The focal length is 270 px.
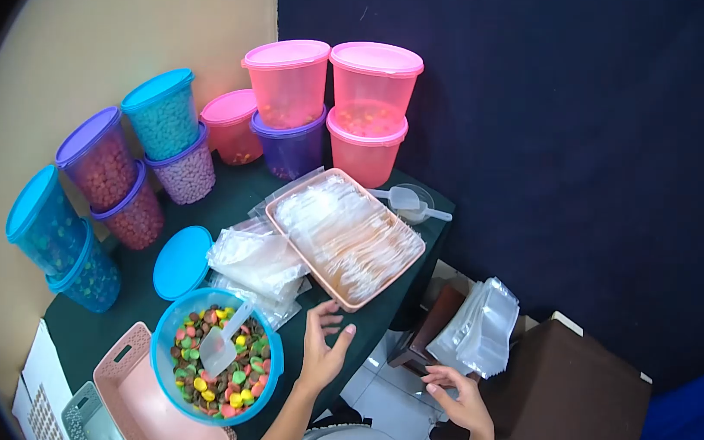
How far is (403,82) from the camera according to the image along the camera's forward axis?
50.5cm

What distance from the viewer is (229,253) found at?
512 millimetres

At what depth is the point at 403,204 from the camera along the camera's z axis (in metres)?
0.67

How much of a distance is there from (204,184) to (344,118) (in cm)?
44.1

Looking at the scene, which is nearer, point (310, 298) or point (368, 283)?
point (368, 283)

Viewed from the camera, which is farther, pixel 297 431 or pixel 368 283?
pixel 368 283

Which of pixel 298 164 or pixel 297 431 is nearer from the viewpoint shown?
pixel 297 431

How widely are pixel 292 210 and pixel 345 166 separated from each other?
0.727ft

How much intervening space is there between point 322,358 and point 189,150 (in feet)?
1.96

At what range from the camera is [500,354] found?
600 mm

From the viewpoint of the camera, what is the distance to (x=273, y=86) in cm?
59.6

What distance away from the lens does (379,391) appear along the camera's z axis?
101.2cm

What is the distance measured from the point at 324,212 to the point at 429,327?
0.57 metres

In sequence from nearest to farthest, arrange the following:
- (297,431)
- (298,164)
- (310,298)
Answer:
(297,431), (310,298), (298,164)

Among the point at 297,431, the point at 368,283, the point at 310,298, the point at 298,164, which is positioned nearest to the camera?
the point at 297,431

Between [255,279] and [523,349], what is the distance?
2.860 ft

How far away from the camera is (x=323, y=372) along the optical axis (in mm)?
296

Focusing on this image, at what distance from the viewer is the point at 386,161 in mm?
722

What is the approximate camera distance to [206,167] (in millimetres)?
671

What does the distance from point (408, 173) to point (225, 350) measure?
0.70 metres

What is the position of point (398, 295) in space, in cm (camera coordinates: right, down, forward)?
(10.1, 16.6, 55.9)

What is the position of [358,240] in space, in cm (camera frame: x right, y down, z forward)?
(1.3, 4.2, 53.1)

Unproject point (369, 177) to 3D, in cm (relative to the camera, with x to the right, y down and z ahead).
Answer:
(5.1, -12.3, 75.5)
